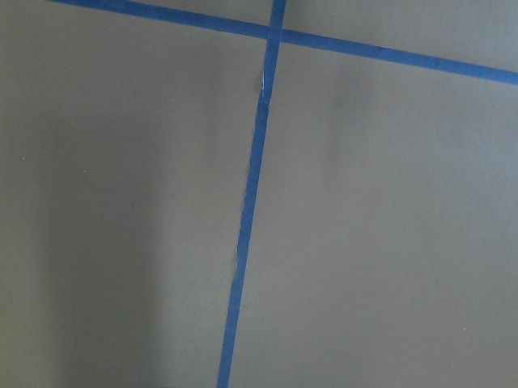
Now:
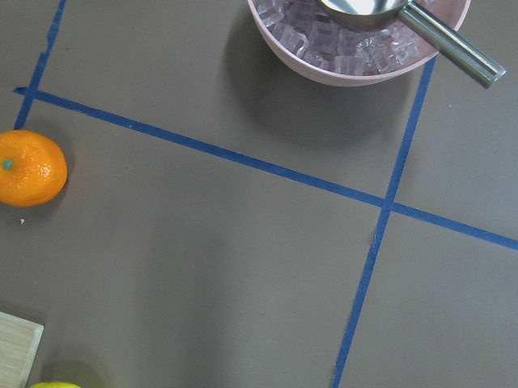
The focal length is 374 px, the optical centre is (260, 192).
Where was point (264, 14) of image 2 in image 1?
out of view
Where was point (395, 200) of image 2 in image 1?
[284, 27]
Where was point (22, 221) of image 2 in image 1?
out of view
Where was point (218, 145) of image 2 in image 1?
out of view
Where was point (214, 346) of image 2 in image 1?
[79, 254]
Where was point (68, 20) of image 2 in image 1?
out of view
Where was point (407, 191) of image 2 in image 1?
[298, 12]
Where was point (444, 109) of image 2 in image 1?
out of view
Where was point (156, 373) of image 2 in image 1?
[12, 298]
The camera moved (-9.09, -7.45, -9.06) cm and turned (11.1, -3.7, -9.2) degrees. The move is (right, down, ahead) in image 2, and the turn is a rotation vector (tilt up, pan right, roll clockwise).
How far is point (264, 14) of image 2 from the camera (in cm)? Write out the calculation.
Match in image 1: out of view, so can't triangulate
Depth by eye ≈ 35.6 cm
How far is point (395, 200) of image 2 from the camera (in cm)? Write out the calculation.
Match in image 1: (284, 27)
Lens distortion: small
Corrected for the turn = (284, 27) rotated by (-11.1, 3.7, 9.2) degrees = (325, 114)
Parallax in y = 114 − 200 = -86 px
Pixels from centre = 114 − 192 = -78 px
Depth = (focal length × move down − pixels from centre × move ahead) / parallax = (374 × (-7.45) − (-78) × (-9.06)) / (-86) = (-2786.3 − 706.68) / (-86) = -3492.98 / (-86) = 40.6 cm
